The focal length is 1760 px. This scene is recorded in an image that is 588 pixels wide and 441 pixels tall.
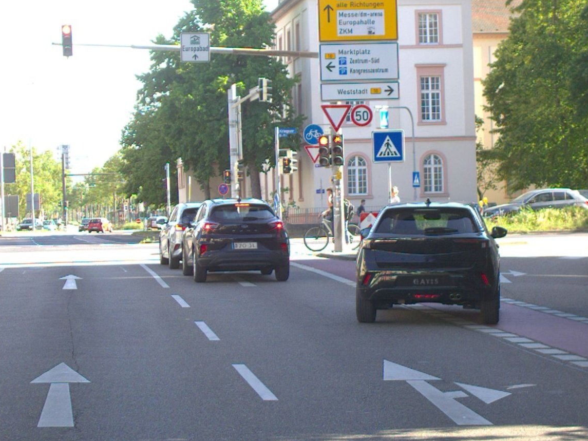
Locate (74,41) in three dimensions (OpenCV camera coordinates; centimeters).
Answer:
(-566, -459, 4525)

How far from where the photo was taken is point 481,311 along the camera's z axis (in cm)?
2158

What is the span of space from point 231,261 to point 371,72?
1526cm

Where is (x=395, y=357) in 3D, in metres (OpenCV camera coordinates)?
(1.01, 1.36, 17.65)

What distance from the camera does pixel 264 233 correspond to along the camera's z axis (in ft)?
104

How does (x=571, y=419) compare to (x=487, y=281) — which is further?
(x=487, y=281)

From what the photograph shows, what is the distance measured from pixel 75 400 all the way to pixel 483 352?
229 inches

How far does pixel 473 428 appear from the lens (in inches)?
477

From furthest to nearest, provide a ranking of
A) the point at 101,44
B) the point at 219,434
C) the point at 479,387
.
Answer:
1. the point at 101,44
2. the point at 479,387
3. the point at 219,434

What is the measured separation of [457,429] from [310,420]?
1096mm

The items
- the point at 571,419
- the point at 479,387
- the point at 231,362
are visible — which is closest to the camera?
the point at 571,419

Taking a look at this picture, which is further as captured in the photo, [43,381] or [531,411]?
[43,381]

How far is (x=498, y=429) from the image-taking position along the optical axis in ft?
39.6

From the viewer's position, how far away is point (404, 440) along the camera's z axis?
11.5 m

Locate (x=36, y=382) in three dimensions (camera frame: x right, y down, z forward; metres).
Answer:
(-2.22, 1.38, 15.07)

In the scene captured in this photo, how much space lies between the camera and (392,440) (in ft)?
37.8

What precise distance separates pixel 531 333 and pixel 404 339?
62.4 inches

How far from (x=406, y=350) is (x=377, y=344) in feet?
2.99

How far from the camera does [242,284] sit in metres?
31.0

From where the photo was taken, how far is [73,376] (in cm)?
1555

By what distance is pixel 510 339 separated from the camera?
19.5m

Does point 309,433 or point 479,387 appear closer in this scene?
point 309,433

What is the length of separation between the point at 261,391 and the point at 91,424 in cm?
241
